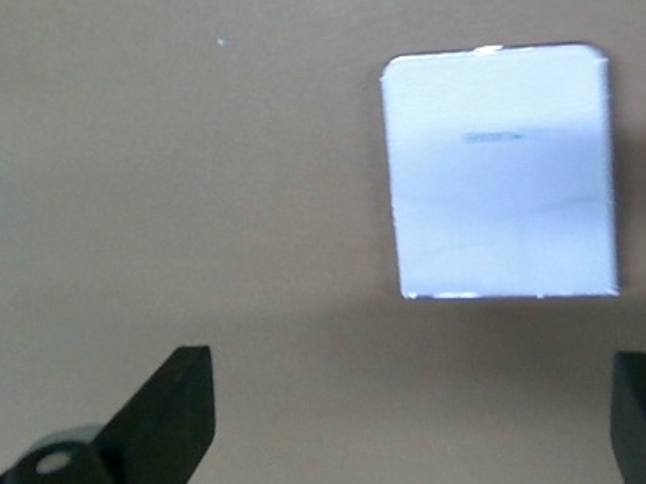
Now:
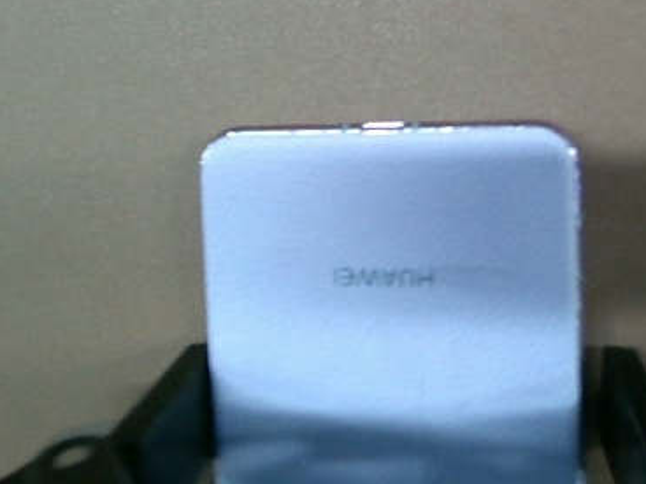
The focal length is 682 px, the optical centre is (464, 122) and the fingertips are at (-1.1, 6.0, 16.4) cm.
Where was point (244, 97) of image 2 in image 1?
[402, 37]
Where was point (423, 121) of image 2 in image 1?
[512, 45]
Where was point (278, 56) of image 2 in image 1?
[419, 11]
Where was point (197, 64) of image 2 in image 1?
[371, 19]
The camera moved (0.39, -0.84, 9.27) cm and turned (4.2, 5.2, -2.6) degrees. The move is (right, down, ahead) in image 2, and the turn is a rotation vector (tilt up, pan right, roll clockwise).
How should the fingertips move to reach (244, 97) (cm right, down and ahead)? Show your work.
Match in image 1: (402, 37)
Lens distortion: small
With the camera's turn undone = (402, 37) rotated by (-4.2, -5.2, 2.6) degrees = (342, 83)
Parallax in x = 342 - 244 = 98 px
Pixels from centre = 342 - 464 = -122 px
Depth = (focal length · move right - pixels from centre · move ahead) / parallax = (682 · 0.39 - (-122) · 9.27) / 98 = (265.98 - (-1130.94)) / 98 = 1396.92 / 98 = 14.3 cm
Right of the camera = (x - centre x) · depth / focal length = (244 - 464) · 14.3 / 682 = -4.6 cm
Down from the camera = (y - centre y) · depth / focal length = (97 - 122) · 14.3 / 682 = -0.5 cm
Offset = (right, down, depth) - fingertips = (-4.6, -0.5, 14.3) - (-1.1, 6.0, 16.4) = (-3.5, -6.5, -2.1) cm
Between the fingers? no
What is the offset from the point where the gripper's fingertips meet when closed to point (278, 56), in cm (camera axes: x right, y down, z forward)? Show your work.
Match in image 1: (419, 11)
Lens distortion: small
With the camera's turn undone = (419, 11) rotated by (-4.2, -5.2, 2.6) degrees = (361, 58)
Parallax in x = 361 - 278 = 83 px
Pixels from centre = 361 - 464 = -103 px
Depth = (focal length · move right - pixels from centre · move ahead) / parallax = (682 · 0.39 - (-103) · 9.27) / 83 = (265.98 - (-954.81)) / 83 = 1220.79 / 83 = 14.7 cm
Right of the camera = (x - centre x) · depth / focal length = (278 - 464) · 14.7 / 682 = -4.0 cm
Down from the camera = (y - centre y) · depth / focal length = (56 - 122) · 14.7 / 682 = -1.4 cm
Offset = (right, down, depth) - fingertips = (-4.0, -1.4, 14.7) - (-1.1, 6.0, 16.4) = (-2.9, -7.4, -1.7) cm
Between the fingers? no
